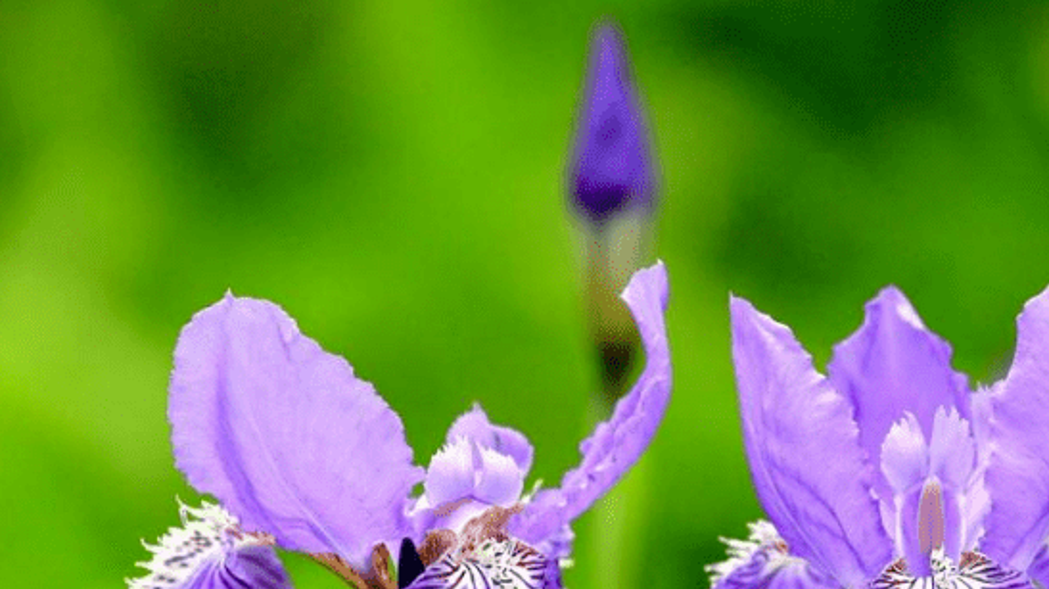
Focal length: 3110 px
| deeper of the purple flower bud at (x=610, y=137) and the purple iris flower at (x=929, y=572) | The purple flower bud. |
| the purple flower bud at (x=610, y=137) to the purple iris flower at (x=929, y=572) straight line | 7 inches. |
